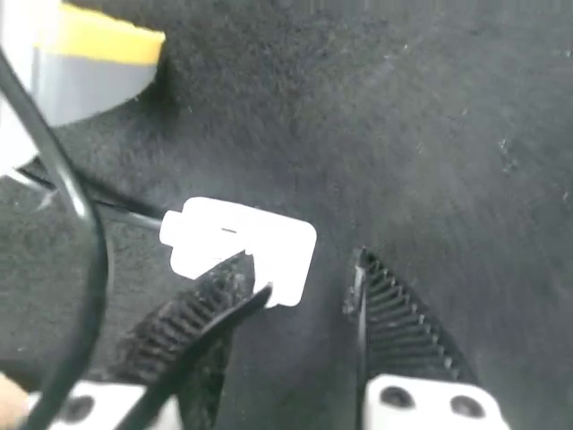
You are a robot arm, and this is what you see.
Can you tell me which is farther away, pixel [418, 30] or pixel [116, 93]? Pixel [418, 30]
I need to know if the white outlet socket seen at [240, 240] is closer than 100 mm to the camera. No
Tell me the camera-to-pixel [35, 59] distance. Around 99 mm
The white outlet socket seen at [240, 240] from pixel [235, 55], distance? Around 69 mm
